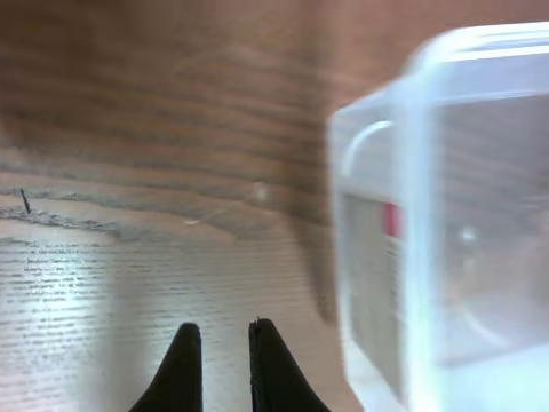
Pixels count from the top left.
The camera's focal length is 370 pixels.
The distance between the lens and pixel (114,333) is 0.18 m.
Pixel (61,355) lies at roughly 0.17 m from the camera.
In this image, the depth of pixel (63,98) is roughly 0.14 m.
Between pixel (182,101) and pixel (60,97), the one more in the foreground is pixel (60,97).
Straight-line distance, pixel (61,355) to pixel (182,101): 0.14 m.
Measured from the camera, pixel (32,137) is 0.14 m away.
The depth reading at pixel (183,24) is 0.16 m.
